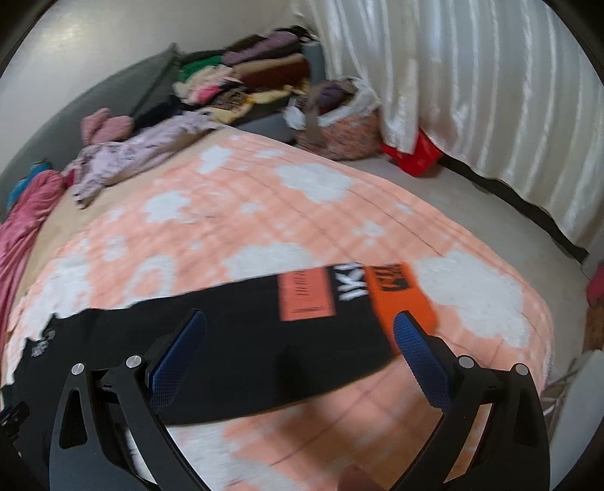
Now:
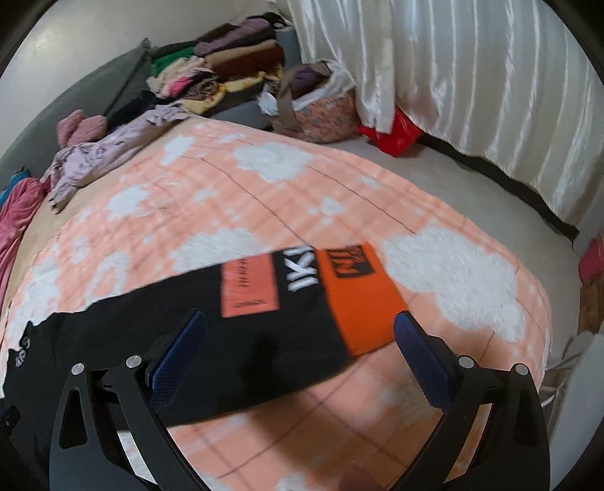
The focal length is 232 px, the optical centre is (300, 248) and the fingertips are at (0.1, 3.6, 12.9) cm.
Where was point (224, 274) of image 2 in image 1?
[282, 283]
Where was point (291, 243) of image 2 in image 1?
[341, 259]
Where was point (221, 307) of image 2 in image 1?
[280, 312]
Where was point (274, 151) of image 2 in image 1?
[315, 172]
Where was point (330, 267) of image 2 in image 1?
[377, 281]
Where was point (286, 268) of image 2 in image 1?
[336, 281]
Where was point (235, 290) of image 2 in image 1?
[294, 297]
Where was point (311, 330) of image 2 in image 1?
[361, 333]
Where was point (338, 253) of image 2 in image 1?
[382, 270]
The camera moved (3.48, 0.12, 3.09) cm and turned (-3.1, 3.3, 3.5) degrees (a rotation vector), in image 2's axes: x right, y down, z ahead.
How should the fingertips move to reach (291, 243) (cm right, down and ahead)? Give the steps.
In image 1: (341, 259)
Lens distortion: small
With the camera's turn undone = (341, 259) rotated by (3.1, -3.3, -3.5) degrees = (328, 244)
Disparity in x = 328 - 291 = 37 px
Pixels from centre = 328 - 300 = 28 px
Depth = (focal length * move right - pixels from centre * move ahead) / disparity = (232 * 3.48 - 28 * 3.09) / 37 = (807.36 - 86.52) / 37 = 720.84 / 37 = 19.5 cm
Right of the camera = (x - centre x) * depth / focal length = (291 - 300) * 19.5 / 232 = -0.8 cm
Down from the camera = (y - centre y) * depth / focal length = (243 - 248) * 19.5 / 232 = -0.4 cm
Offset = (right, down, depth) - fingertips = (-0.8, -0.4, 19.5) - (0.1, 3.6, 12.9) = (-0.9, -4.0, 6.6) cm
Would the fingertips close on that exact spot? no
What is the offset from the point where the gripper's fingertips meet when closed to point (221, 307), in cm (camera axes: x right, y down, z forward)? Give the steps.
In image 1: (280, 312)
Lens distortion: too large to triangulate
Depth by eye: about 16.5 cm
Right of the camera: about -5.9 cm
Down from the camera: about 4.5 cm
Offset = (right, down, depth) - fingertips = (-5.9, 4.5, 16.5) - (0.1, 3.6, 12.9) = (-6.0, 0.9, 3.6) cm
Would the fingertips close on that exact spot? no
